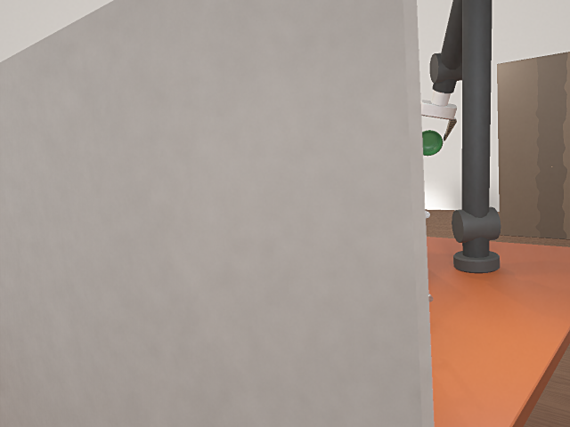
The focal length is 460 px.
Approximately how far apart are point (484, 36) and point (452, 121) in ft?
1.39

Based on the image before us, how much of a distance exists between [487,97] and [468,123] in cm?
7.0

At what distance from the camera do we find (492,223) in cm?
113.5

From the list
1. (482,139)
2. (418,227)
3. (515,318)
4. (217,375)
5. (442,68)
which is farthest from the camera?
(442,68)

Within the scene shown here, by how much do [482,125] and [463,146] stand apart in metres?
0.07

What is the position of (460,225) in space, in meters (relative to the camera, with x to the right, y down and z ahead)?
(0.441, 0.030, 1.152)

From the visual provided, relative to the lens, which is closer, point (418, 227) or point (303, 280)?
point (418, 227)

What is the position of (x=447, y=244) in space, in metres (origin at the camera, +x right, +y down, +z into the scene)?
(0.517, 0.098, 1.463)

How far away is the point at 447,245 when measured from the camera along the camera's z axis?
1.44 metres

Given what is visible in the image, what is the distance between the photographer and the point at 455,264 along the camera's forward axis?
1188 millimetres

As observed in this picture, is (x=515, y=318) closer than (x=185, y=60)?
No

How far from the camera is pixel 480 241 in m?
1.15

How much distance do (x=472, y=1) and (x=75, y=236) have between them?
0.96 meters

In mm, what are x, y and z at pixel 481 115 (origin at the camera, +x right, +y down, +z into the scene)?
(462, -232, 1083)

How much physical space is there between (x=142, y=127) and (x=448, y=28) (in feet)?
3.27

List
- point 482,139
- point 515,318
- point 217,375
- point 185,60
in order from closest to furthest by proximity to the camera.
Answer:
point 185,60 → point 217,375 → point 515,318 → point 482,139

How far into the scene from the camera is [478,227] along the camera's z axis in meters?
1.14

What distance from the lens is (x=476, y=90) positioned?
3.518 ft

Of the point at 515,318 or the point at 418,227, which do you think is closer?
the point at 418,227

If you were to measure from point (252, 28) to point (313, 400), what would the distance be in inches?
13.05

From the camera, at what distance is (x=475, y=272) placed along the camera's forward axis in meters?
1.15

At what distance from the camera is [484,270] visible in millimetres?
1138

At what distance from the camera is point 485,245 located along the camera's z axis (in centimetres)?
115.4
